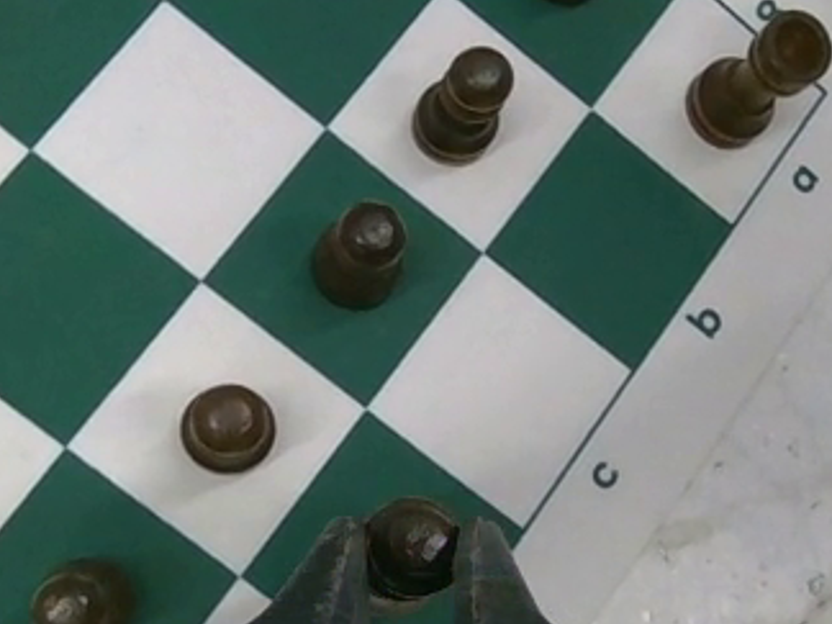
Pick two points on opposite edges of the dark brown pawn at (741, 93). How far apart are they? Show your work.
Physical span: about 3.1 cm
Edges: (696, 130), (822, 29)
Apparent span = sqrt((822 - 696)^2 + (130 - 29)^2) = 161 px
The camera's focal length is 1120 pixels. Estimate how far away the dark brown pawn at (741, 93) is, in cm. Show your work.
Depth = focal length * physical span / apparent span = 1120 * 3.1 / 161 = 21.6 cm
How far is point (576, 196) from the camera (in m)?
0.22
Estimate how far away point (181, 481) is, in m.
0.19
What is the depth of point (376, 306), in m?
0.20
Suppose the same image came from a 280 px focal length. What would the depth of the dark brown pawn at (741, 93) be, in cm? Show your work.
Depth = focal length * physical span / apparent span = 280 * 3.1 / 161 = 5.4 cm
